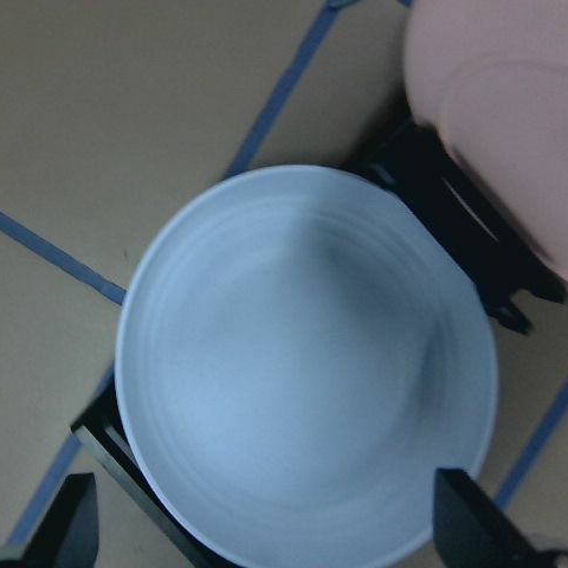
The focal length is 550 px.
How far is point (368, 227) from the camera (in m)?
0.300
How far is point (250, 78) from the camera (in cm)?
31.8
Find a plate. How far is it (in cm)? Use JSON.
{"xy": [305, 360], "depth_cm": 31.8}
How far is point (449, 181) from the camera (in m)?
0.255
